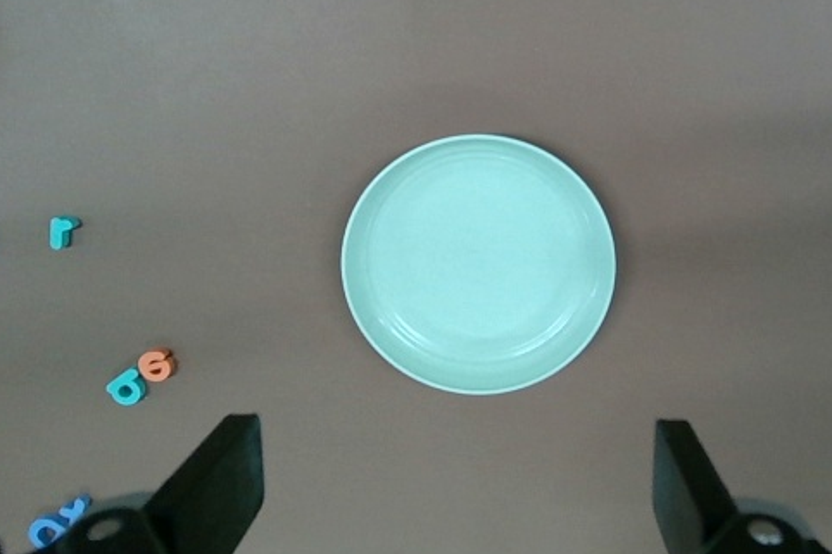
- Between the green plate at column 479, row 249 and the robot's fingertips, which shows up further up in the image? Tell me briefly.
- The green plate at column 479, row 249 is further up in the image.
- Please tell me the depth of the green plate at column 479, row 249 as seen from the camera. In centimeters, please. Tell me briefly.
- Along the camera's viewing axis, the green plate at column 479, row 249 is 50.3 cm out.
